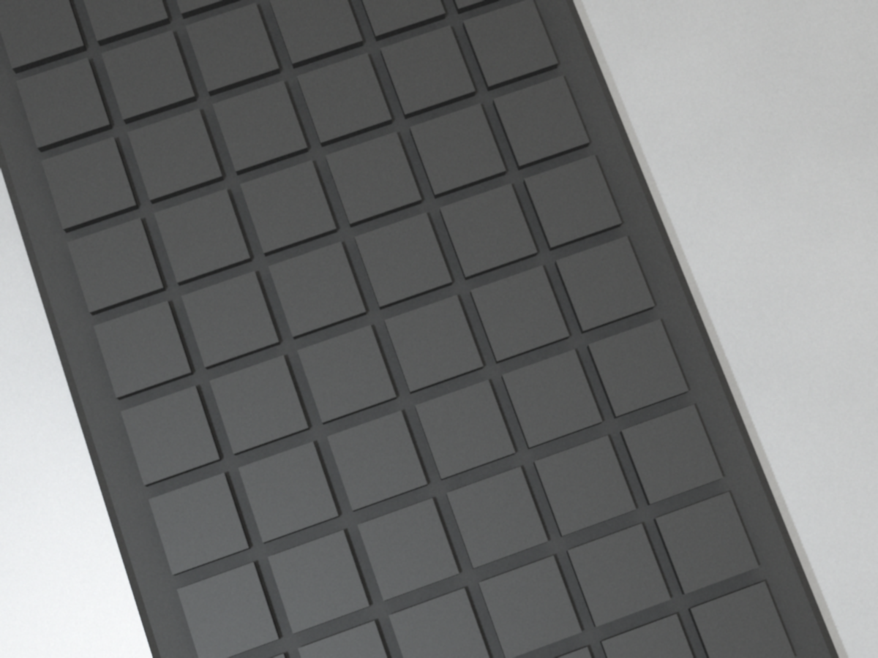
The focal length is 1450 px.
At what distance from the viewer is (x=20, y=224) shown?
0.309m

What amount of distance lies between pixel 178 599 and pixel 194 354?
50 millimetres

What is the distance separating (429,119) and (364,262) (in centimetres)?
3.6

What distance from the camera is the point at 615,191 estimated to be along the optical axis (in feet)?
1.017

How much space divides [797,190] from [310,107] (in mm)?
110

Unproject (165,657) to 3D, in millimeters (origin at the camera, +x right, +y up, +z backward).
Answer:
(-54, -66, -289)

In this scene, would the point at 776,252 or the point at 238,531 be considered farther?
the point at 776,252

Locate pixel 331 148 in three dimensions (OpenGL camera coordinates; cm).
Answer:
(-2.3, 3.9, -31.1)

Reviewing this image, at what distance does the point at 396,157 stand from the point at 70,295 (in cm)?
7.4

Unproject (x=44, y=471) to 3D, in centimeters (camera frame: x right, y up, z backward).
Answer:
(-8.4, -3.1, -31.1)

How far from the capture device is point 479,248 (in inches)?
11.96

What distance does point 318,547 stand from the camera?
0.954 feet

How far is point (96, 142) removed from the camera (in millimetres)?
311

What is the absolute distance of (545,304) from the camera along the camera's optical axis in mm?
302

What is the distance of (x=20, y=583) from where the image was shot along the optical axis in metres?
0.306

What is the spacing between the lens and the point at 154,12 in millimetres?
314

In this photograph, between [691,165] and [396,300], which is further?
[691,165]

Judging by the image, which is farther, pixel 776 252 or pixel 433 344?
pixel 776 252

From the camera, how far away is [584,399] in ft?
0.976

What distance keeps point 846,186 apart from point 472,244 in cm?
8.9

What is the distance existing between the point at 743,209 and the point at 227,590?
0.140 meters
